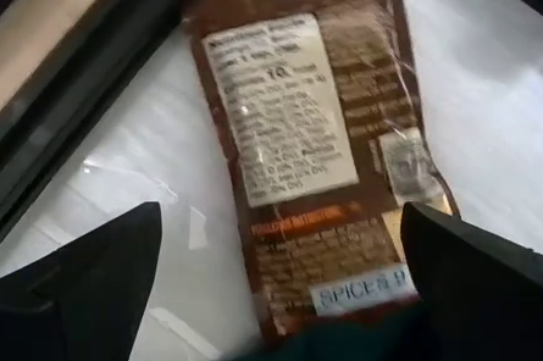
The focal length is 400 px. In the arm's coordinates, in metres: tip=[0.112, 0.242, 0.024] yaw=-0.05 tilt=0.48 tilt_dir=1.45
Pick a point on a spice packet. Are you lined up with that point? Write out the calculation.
Spice packet: pixel (314, 150)
Spot straight below the gripper: (277, 220)
Offset right in the picture ~ 0.013 m
Offset up in the picture ~ 0.024 m
Picture right, in the arm's axes = (cos(yaw), sin(yaw)) = (cos(-0.05), sin(-0.05)) = (0.999, -0.050)
Picture up, in the arm's axes = (-sin(yaw), cos(yaw)) = (0.050, 0.999)
Move = offset right * picture right + offset up * picture up = 0.013 * (0.999, -0.050) + 0.024 * (0.050, 0.999) = (0.014, 0.023) m
Goal = tip + move = (0.112, 0.242) + (0.014, 0.023) = (0.126, 0.265) m
Distance to move = sqrt(0.014**2 + 0.023**2) = 0.027 m
Lined up (within 0.02 m)? 0.027 >= 0.02, so no
